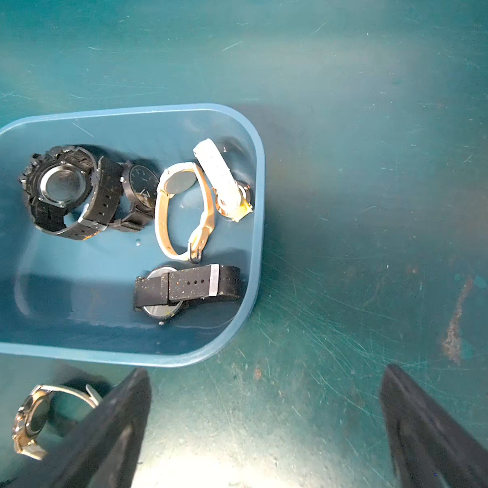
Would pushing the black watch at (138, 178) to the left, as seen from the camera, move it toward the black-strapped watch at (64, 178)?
Yes.
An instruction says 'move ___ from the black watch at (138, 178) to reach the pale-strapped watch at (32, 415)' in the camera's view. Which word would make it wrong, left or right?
Right.
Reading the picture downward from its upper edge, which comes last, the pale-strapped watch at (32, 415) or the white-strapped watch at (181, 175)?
The pale-strapped watch.
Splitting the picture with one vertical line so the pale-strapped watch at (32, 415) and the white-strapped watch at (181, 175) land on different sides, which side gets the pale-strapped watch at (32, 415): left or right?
Left.
